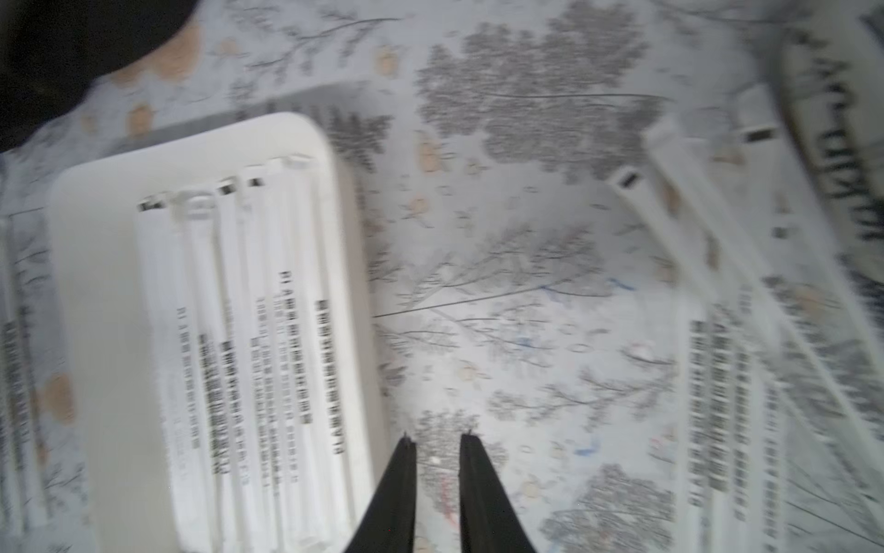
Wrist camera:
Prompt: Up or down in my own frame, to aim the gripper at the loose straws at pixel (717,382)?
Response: Move down.

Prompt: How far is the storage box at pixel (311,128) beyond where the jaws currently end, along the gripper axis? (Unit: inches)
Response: It's 4.0 in.

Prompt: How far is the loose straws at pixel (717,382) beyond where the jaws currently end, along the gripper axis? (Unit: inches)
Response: It's 2.2 in.

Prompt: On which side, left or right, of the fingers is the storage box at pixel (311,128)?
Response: The storage box at pixel (311,128)? left.

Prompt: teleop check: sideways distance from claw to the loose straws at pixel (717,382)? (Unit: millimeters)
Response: 141 mm to the right, more or less.

